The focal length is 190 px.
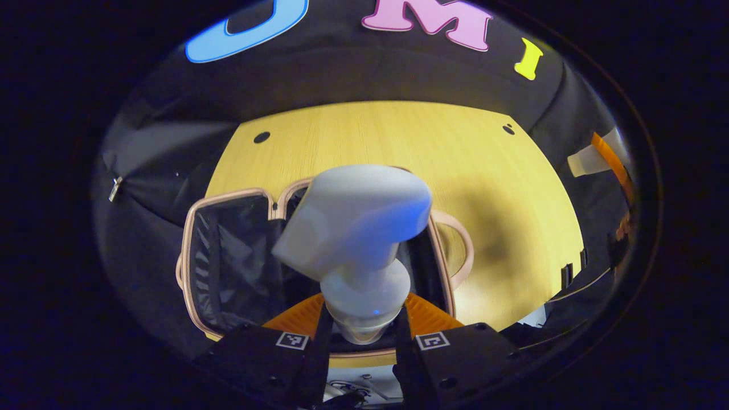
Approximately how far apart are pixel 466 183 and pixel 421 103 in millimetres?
391

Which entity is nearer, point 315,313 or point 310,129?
point 315,313

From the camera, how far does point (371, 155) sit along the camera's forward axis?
43.3cm

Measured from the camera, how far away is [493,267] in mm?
307

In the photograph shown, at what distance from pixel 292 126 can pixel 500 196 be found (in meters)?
0.640

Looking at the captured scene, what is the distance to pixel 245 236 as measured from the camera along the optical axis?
27.0cm

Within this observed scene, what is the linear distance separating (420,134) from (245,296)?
0.589 m

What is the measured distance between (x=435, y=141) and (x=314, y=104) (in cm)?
40.5

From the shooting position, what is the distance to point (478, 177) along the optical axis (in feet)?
1.345

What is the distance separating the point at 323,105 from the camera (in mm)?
515

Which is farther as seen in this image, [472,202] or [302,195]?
[472,202]

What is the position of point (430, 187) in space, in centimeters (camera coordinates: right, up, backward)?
(13.8, 5.6, -39.7)

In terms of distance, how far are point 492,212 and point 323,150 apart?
0.454 m

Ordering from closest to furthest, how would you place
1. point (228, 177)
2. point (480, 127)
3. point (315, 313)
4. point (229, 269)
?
point (315, 313) → point (229, 269) → point (228, 177) → point (480, 127)

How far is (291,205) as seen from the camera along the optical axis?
0.988ft

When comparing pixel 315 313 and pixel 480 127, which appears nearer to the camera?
pixel 315 313

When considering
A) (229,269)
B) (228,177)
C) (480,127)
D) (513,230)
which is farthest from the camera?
(480,127)

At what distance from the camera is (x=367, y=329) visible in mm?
88

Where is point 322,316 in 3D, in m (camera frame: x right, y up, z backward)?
(-0.028, -0.074, -0.091)

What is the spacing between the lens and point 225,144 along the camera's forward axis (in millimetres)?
538

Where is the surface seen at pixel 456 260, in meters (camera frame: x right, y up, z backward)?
(0.164, -0.109, -0.305)

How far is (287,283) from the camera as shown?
22.4 cm

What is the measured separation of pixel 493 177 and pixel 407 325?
0.489 metres
